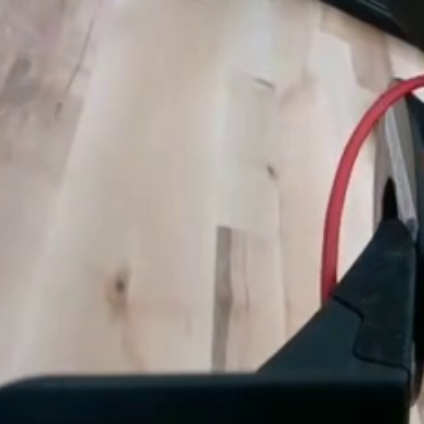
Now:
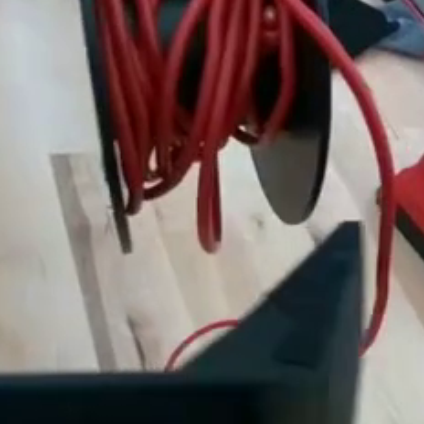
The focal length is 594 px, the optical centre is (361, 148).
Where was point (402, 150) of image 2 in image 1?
out of view
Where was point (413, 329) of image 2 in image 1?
out of view
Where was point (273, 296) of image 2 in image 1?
on the gripper
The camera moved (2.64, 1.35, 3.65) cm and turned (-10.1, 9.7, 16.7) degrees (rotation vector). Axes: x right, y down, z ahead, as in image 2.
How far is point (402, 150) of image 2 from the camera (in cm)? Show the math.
Same point in image 1: out of view, so can't triangulate
Depth: about 46.3 cm
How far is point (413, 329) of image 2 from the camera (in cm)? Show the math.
Same point in image 1: out of view, so can't triangulate
Depth: about 34.3 cm
